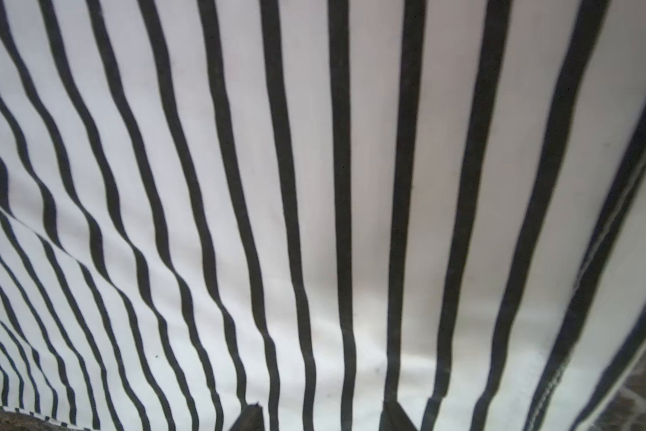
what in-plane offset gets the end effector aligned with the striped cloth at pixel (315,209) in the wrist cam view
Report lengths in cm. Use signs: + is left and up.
[0.3, 5.7]

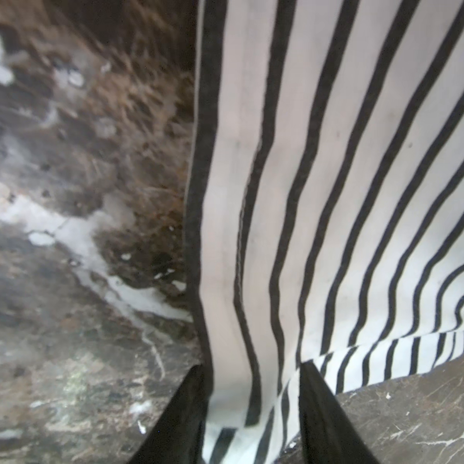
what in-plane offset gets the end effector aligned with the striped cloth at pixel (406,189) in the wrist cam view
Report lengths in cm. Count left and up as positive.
[-6.1, 5.5]

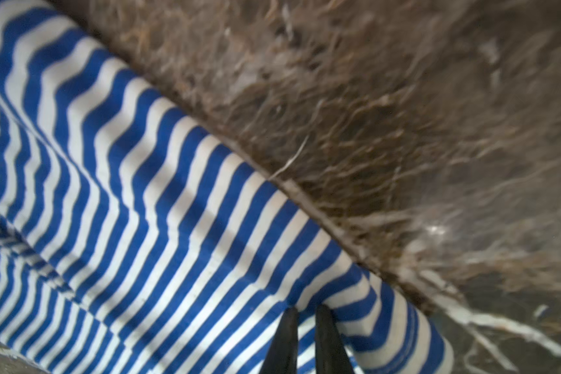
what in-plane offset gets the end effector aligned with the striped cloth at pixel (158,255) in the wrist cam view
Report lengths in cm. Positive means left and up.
[6.8, 2.0]

